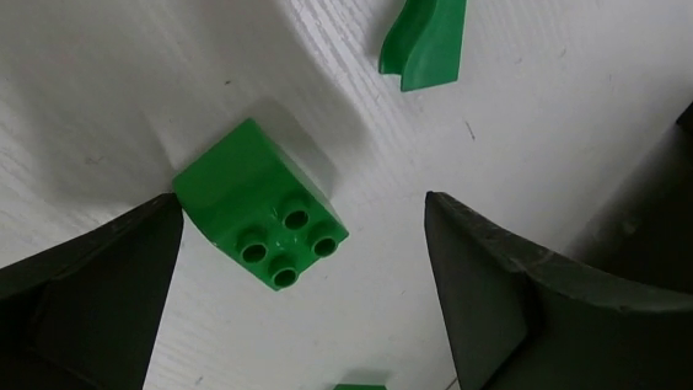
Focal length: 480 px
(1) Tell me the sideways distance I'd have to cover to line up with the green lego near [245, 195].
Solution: left by 1.5 cm
